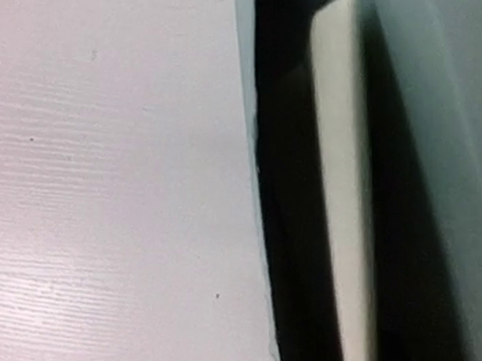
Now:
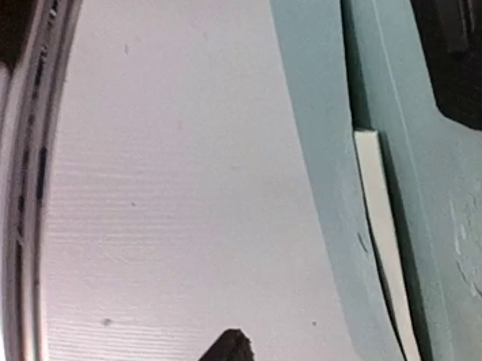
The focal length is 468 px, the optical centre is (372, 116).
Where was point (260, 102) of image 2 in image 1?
[185, 38]
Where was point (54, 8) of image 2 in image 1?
out of view
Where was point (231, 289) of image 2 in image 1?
[128, 247]
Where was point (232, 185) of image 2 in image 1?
[142, 128]
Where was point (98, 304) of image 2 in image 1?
out of view
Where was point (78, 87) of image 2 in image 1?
out of view
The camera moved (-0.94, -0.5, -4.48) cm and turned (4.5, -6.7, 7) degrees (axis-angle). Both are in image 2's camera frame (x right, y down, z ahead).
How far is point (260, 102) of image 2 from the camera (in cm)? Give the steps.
In image 1: (185, 38)
Lens distortion: too large to triangulate
Depth by eye ≈ 39.1 cm
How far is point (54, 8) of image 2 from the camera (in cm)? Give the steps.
In image 1: out of view, so can't triangulate
Depth by eye ≈ 36.8 cm
